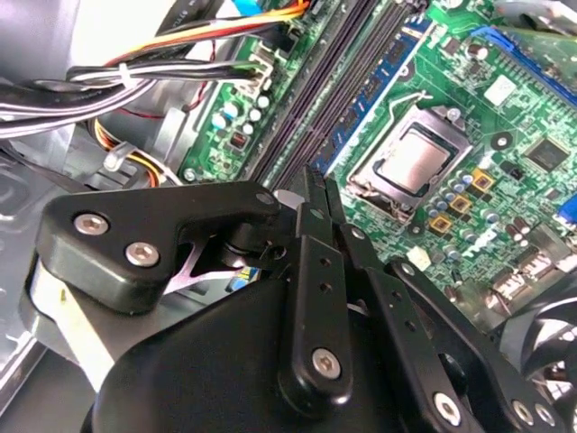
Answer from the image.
If this photo were rotated 180 degrees, which side would the square chip socket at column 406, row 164 be on, left or right?
Answer: left
Because of the square chip socket, which side of the frame is the safe lane, left or right?
Answer: left
Tapping the motherboard at column 435, row 108 on its left edge sends it which way, toward the centre or away from the centre of the image?
Answer: away from the centre
Is the motherboard at column 435, row 108 closer to the image's left edge than to its right edge?
Answer: no
